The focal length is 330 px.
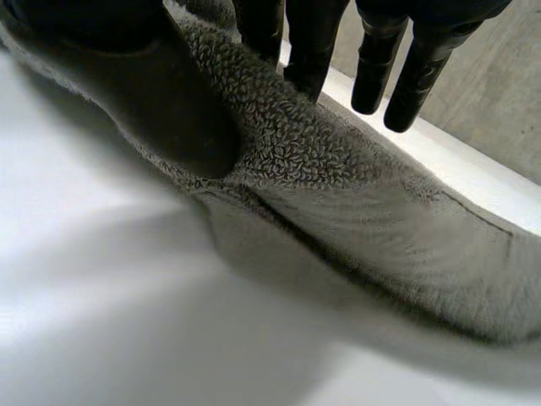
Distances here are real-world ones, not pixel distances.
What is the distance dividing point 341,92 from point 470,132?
0.230m

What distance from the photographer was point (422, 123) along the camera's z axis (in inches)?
22.90

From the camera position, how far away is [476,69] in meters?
0.544

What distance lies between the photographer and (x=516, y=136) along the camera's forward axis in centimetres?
52.0

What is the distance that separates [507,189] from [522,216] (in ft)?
0.214

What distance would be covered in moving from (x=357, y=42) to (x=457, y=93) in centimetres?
22.7

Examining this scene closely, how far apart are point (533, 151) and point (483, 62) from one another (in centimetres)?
16.3

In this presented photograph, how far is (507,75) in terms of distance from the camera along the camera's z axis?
51.6cm

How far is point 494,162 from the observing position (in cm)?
53.2

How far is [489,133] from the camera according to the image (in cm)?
54.5

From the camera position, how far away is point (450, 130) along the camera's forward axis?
582 millimetres

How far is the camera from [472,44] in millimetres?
542

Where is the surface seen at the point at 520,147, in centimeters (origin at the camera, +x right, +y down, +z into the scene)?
(39.7, -8.3, 51.8)

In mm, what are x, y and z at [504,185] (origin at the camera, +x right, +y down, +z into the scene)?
(331, -20, 461)

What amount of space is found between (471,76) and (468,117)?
66mm

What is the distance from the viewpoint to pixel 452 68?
0.567m

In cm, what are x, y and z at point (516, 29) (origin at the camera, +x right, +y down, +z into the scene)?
(37.8, -25.9, 50.1)

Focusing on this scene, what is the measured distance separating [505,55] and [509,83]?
43 mm
